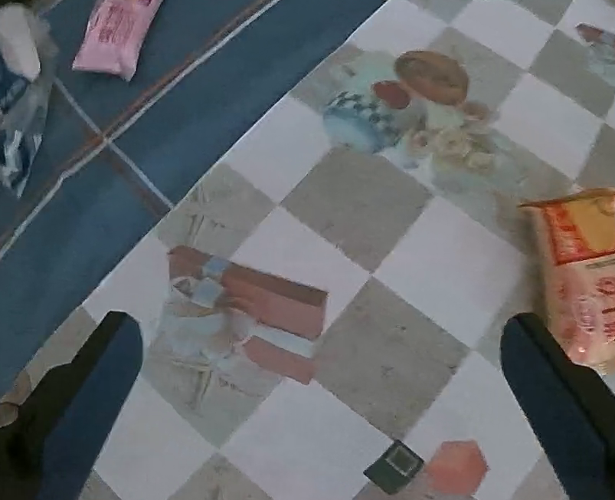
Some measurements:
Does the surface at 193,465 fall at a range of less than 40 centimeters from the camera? yes
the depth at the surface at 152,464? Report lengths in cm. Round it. 22 centimeters
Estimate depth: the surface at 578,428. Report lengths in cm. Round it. 7 centimeters
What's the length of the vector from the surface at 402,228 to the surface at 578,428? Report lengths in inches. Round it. 7 inches
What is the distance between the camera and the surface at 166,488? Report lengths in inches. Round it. 8 inches
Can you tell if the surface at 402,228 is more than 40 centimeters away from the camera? no
